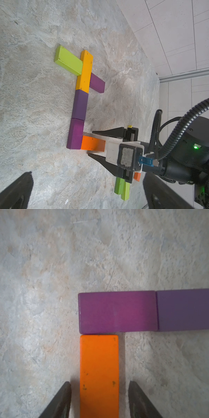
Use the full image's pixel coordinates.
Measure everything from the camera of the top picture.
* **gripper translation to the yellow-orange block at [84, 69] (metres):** left 0.009 / up 0.045 / forward 0.211
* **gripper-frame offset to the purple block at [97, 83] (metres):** right 0.022 / up 0.009 / forward 0.231
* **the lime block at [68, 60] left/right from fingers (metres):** left 0.041
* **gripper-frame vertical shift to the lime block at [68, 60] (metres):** up 0.066
